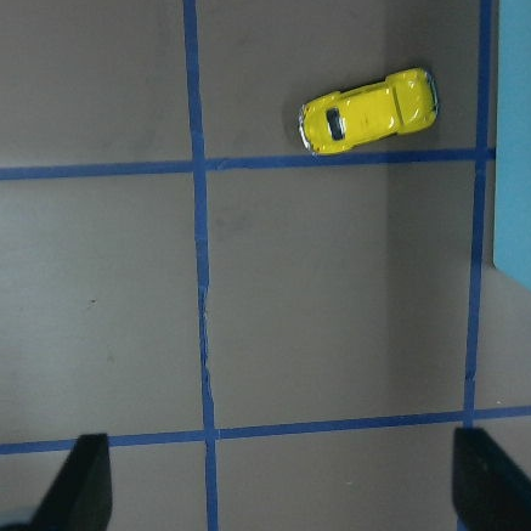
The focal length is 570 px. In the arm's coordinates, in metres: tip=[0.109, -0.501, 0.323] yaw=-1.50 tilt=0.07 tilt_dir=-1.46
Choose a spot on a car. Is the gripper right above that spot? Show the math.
Car: at (343, 120)
Where the gripper would land: (222, 266)
Gap right in the picture ≈ 0.095 m
Gap up in the picture ≈ 0.118 m
Picture right, in the arm's axes = (cos(yaw), sin(yaw)) = (cos(-1.50), sin(-1.50)) = (0.071, -0.997)
Picture up, in the arm's axes = (-sin(yaw), cos(yaw)) = (0.997, 0.071)
Move = gap right * picture right + gap up * picture up = 0.095 * (0.071, -0.997) + 0.118 * (0.997, 0.071) = (0.124, -0.086) m
Goal = tip + move = (0.109, -0.501) + (0.124, -0.086) = (0.233, -0.587) m
Distance to move = sqrt(0.124^2 + (-0.086)^2) = 0.151 m
Lined up (within 0.02 m)? 0.151 >= 0.02, so no
